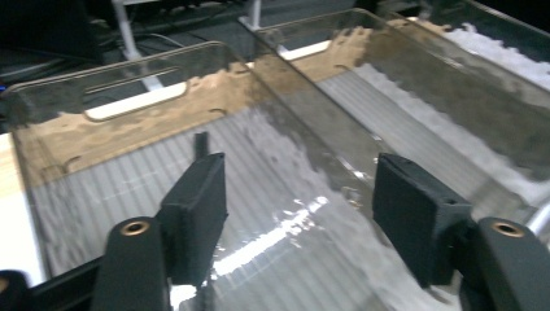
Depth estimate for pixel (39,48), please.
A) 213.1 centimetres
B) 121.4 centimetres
B

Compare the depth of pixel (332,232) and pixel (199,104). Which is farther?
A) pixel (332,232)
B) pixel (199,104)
B

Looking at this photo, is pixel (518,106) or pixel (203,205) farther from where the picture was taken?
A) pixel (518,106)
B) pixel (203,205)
A

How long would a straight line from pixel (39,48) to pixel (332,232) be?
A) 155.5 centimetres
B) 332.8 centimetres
A

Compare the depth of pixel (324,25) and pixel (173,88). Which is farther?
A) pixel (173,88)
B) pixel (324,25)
B

